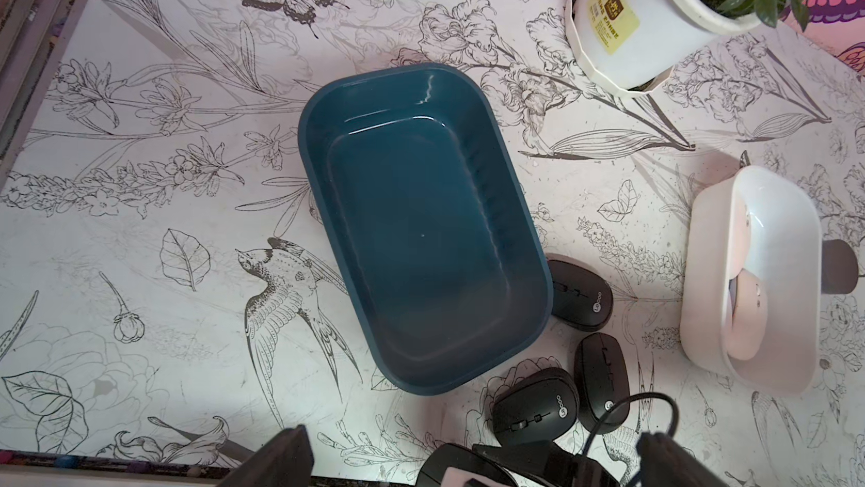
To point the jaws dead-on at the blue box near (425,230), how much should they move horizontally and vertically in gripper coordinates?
left 5.0 centimeters and down 4.8 centimeters
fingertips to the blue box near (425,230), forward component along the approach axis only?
25.5 centimeters
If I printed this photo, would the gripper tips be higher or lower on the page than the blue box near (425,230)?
lower
